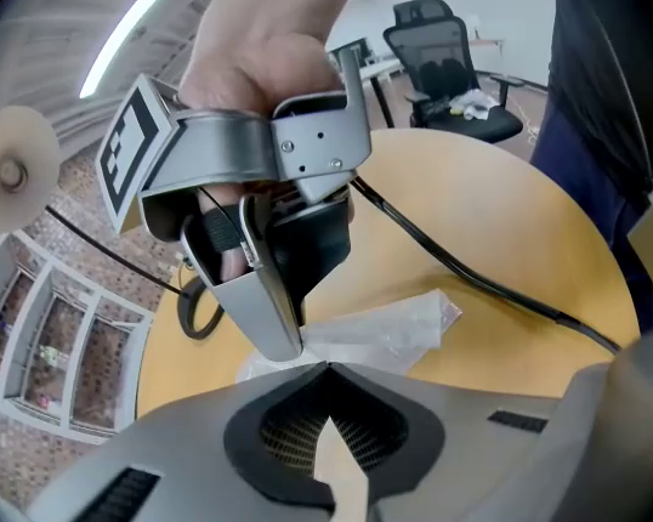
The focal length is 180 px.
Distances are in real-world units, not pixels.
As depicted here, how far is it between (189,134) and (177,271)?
64.9cm

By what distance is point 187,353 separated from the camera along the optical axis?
27.5cm

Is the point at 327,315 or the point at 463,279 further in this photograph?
the point at 327,315

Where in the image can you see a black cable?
[490,288]

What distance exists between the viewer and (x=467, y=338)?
11.9cm

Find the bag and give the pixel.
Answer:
(387, 330)

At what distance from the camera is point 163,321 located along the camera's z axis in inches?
16.18

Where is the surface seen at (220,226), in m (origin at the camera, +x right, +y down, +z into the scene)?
(-0.061, -0.020, 0.097)

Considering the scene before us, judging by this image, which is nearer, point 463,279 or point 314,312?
point 463,279

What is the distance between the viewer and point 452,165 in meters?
0.218

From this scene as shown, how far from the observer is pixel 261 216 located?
110 mm

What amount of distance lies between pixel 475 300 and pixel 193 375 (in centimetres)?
40.2

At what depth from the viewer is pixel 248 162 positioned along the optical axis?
0.078m

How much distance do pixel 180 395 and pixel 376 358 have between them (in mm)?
357

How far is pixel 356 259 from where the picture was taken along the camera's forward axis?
209mm

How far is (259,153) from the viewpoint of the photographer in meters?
0.080

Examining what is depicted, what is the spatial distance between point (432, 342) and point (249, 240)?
0.155 metres

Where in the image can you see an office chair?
[441,66]

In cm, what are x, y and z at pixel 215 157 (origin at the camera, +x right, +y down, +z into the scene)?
(-5.2, -4.9, 7.3)

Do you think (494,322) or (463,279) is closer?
(494,322)
